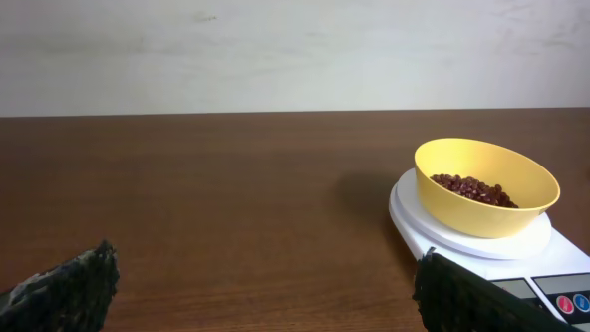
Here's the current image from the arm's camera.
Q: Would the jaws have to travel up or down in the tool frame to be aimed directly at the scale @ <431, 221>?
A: Down
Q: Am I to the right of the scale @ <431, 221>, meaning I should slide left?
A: No
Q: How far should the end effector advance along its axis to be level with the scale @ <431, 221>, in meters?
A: About 0.180 m
